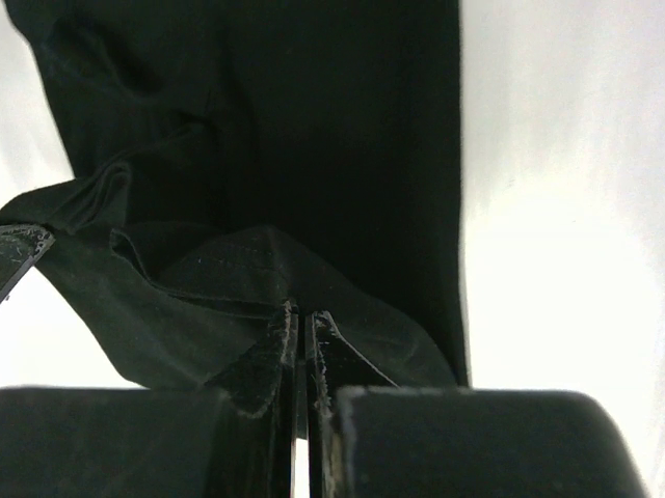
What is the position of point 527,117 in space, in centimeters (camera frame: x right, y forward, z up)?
(7.0, 16.6, 4.7)

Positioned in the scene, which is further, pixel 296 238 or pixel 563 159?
pixel 296 238

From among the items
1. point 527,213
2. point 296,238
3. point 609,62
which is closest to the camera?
point 609,62

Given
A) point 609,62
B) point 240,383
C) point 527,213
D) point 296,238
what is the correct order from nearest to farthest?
point 240,383
point 609,62
point 527,213
point 296,238

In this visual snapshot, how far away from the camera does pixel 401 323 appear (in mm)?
192

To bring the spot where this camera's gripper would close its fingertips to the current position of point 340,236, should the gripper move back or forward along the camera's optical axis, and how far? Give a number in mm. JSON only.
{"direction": "forward", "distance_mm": 70}

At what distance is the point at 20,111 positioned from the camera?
0.994 feet

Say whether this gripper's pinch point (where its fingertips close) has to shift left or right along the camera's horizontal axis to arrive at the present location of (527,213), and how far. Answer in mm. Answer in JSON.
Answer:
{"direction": "right", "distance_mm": 85}

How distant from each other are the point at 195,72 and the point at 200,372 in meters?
0.148

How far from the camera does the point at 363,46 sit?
17.9cm

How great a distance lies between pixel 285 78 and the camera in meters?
0.199

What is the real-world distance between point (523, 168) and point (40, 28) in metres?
0.262

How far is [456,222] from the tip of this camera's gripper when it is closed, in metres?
0.081

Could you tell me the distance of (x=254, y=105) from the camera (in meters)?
0.212

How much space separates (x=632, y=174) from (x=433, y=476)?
165 millimetres

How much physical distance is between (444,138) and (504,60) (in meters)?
0.034

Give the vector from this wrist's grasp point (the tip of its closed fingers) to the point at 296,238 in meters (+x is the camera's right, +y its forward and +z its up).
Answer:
(-0.009, 0.081, 0.026)

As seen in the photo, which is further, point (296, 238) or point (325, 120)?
point (296, 238)

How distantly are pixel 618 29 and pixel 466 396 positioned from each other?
15.9cm

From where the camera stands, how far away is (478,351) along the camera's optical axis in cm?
21.1

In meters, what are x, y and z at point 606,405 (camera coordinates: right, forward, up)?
(0.115, 0.194, -0.066)

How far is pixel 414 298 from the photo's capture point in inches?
8.39

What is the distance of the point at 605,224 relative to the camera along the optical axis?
168 mm

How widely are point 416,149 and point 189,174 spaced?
0.363ft

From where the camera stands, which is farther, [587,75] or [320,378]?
[587,75]

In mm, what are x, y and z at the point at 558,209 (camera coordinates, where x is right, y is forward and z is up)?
(84, 173, 15)

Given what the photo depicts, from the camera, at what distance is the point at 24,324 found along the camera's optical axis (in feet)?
1.432
